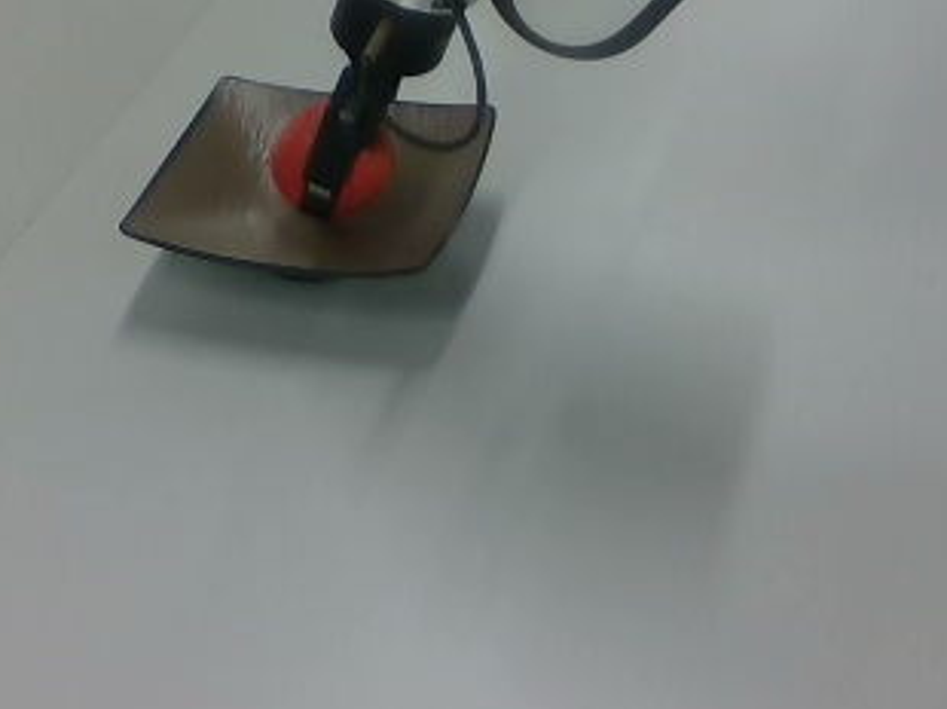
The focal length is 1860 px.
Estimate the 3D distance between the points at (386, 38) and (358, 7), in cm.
2.5
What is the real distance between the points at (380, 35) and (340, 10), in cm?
3.4
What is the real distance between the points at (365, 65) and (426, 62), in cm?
3.7
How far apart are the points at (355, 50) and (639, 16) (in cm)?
21.9
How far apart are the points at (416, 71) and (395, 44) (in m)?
0.03
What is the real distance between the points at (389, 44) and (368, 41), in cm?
1.3
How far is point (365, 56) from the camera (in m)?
1.13
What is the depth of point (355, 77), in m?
1.14
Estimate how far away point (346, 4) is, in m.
1.13
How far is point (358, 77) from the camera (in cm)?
113.9
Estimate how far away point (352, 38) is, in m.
1.13
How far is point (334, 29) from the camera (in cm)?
114.1
